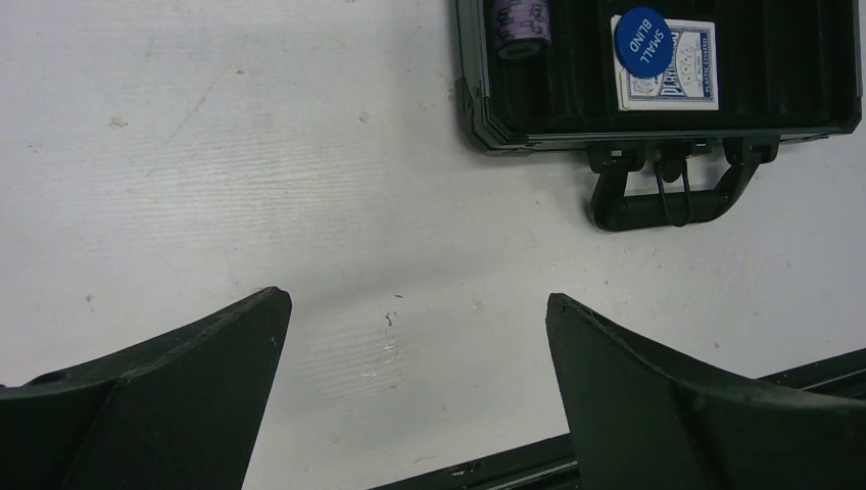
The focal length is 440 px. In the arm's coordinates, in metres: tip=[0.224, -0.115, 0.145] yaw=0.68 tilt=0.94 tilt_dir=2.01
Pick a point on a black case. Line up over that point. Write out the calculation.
Black case: at (539, 101)
Going straight down, the gripper lands at: (358, 279)
Gap right in the picture: about 0.117 m
Gap up in the picture: about 0.120 m
Picture right, in the arm's axes = (cos(yaw), sin(yaw)) = (cos(0.68), sin(0.68)) = (0.778, 0.629)
Picture up, in the arm's axes = (-sin(yaw), cos(yaw)) = (-0.629, 0.778)
Move = gap right * picture right + gap up * picture up = 0.117 * (0.778, 0.629) + 0.120 * (-0.629, 0.778) = (0.016, 0.167) m
Goal = tip + move = (0.224, -0.115) + (0.016, 0.167) = (0.240, 0.052) m
Distance to move = sqrt(0.016^2 + 0.167^2) = 0.168 m
Already lined up (within 0.02 m)? 0.168 >= 0.02, so no
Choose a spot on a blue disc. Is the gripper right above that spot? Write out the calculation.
Blue disc: at (641, 36)
Going straight down, the gripper lands at: (358, 279)
Gap right in the picture: about 0.189 m
Gap up in the picture: about 0.169 m
Picture right, in the arm's axes = (cos(yaw), sin(yaw)) = (cos(0.68), sin(0.68)) = (0.778, 0.629)
Picture up, in the arm's axes = (-sin(yaw), cos(yaw)) = (-0.629, 0.778)
Move = gap right * picture right + gap up * picture up = 0.189 * (0.778, 0.629) + 0.169 * (-0.629, 0.778) = (0.041, 0.250) m
Goal = tip + move = (0.224, -0.115) + (0.041, 0.250) = (0.265, 0.135) m
Distance to move = sqrt(0.041^2 + 0.250^2) = 0.253 m
Lined up (within 0.02 m)? 0.253 >= 0.02, so no
